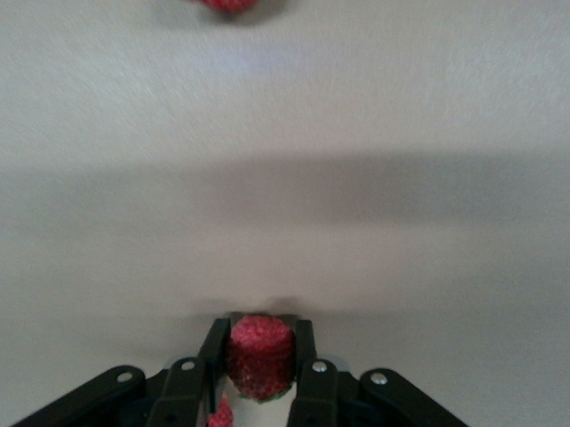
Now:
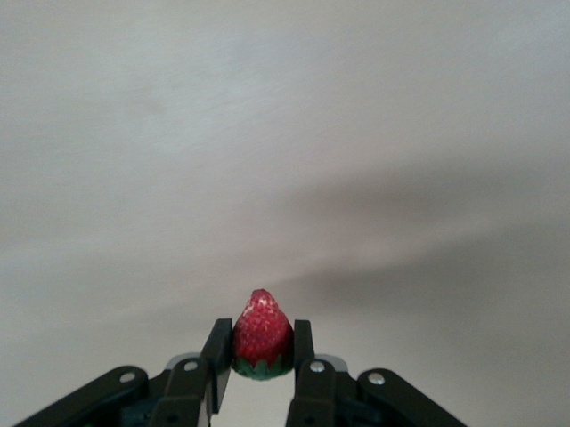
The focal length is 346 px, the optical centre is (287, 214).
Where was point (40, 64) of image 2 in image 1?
out of view
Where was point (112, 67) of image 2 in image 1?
out of view
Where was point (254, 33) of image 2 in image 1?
out of view
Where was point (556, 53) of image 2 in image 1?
[54, 240]
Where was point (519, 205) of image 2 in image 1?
[27, 400]
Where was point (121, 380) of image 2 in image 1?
on the gripper
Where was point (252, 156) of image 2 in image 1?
out of view
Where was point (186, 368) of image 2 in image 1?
on the gripper
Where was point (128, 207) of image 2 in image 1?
out of view
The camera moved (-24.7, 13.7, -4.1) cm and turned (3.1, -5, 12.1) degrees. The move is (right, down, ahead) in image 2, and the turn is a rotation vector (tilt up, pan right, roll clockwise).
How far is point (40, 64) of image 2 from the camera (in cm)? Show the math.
Match in image 1: out of view, so can't triangulate
Depth ≈ 22.9 cm
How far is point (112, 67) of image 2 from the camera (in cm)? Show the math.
Match in image 1: out of view, so can't triangulate
Depth ≈ 22.6 cm
